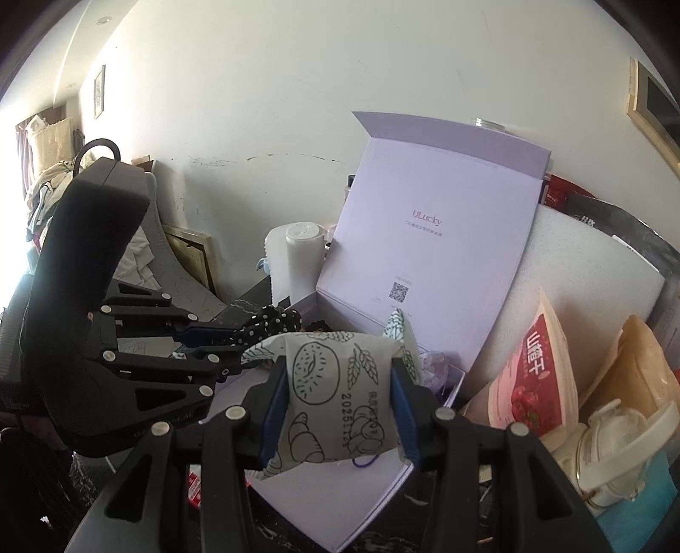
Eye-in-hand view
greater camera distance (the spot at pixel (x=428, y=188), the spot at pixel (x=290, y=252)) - The spot at pixel (x=290, y=252)
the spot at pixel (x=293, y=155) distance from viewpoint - 52.8 cm
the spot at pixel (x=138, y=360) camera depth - 9.7 cm
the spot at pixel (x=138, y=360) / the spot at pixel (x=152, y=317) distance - 4.6 cm
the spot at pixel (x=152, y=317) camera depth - 13.4 cm
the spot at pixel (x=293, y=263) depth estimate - 34.8 cm
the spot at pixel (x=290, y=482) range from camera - 20.5 cm
